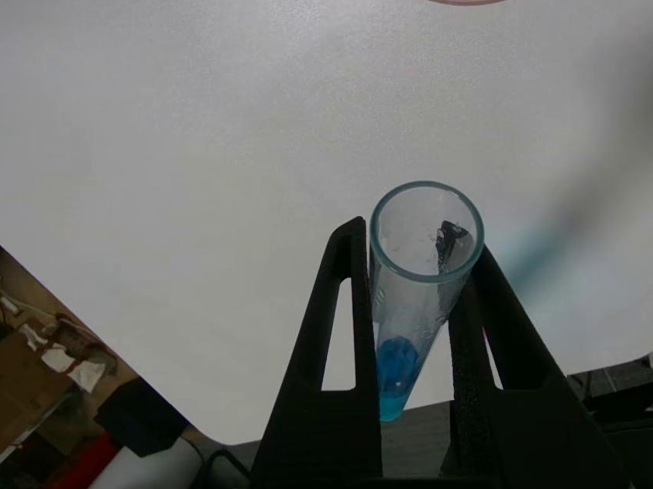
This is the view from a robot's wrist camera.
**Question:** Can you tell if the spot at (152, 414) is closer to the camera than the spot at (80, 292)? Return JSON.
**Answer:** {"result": false}

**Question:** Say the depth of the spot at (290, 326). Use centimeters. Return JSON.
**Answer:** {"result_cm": 34.1}

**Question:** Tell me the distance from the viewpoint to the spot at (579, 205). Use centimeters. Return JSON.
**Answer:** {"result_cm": 21.2}

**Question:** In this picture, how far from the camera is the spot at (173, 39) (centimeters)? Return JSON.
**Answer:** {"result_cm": 25.5}

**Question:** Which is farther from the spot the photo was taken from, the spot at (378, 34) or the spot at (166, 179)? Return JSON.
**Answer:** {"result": "spot at (166, 179)"}

